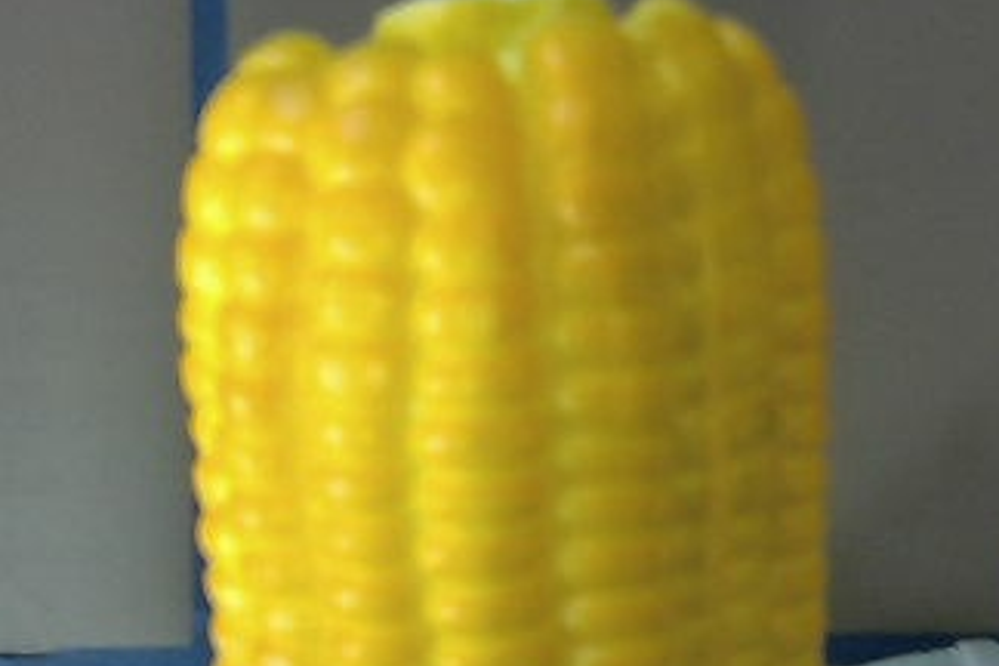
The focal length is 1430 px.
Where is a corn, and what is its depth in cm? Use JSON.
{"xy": [504, 248], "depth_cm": 9.1}
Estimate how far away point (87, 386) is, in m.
0.39
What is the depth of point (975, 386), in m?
0.41
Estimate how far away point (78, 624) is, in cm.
39.6
